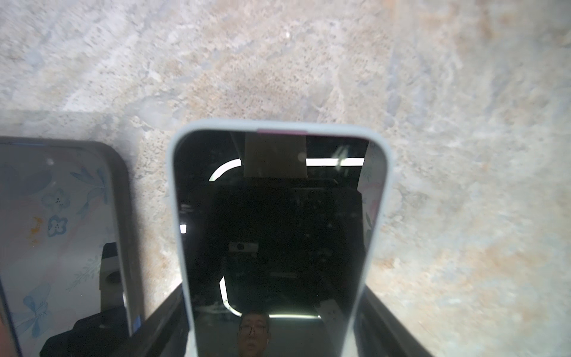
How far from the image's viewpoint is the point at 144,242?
108 mm

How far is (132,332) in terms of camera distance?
10.9cm

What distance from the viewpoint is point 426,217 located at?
9.9 cm

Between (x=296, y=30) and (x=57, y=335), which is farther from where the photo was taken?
(x=57, y=335)

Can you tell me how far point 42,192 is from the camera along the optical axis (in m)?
0.09

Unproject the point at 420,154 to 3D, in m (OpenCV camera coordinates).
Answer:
(0.070, -0.011, 0.093)

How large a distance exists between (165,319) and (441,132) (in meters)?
0.13

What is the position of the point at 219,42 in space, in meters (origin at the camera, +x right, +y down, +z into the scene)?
(-0.023, -0.056, 0.088)

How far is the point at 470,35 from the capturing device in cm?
8.3

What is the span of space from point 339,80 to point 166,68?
0.257ft

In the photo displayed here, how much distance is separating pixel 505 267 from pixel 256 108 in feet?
0.48

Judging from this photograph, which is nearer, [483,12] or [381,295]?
[483,12]

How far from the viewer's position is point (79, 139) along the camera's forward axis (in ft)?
0.32

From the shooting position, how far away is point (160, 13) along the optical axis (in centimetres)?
8.7

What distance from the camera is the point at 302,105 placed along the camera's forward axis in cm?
9.2

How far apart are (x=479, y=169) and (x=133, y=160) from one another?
0.17 meters

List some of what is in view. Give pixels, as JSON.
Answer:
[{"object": "pale blue-grey phone case", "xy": [279, 216]}]

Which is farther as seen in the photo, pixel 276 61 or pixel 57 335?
pixel 57 335
